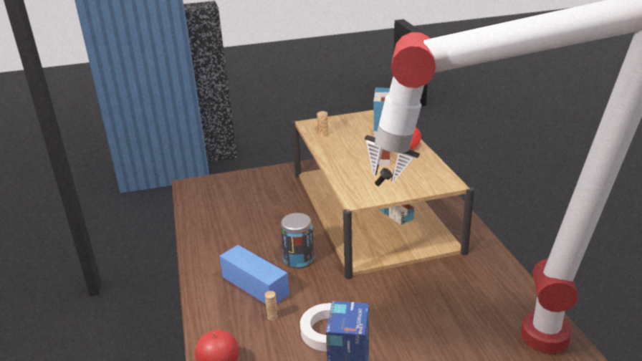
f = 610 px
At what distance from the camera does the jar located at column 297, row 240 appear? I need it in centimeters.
Around 141 centimeters.
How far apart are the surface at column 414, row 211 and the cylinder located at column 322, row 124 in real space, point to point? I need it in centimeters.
Around 34 centimeters.
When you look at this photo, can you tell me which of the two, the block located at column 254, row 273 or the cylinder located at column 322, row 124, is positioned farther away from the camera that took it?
The cylinder is further away.
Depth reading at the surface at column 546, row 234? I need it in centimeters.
The depth is 279 centimeters.
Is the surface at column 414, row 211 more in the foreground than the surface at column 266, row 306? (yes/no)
No.
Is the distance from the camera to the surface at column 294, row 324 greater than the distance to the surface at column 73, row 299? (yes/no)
No.
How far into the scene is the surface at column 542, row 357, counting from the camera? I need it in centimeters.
Somewhere near 117 centimeters.
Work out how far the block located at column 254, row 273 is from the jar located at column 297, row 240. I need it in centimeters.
My estimate is 13 centimeters.
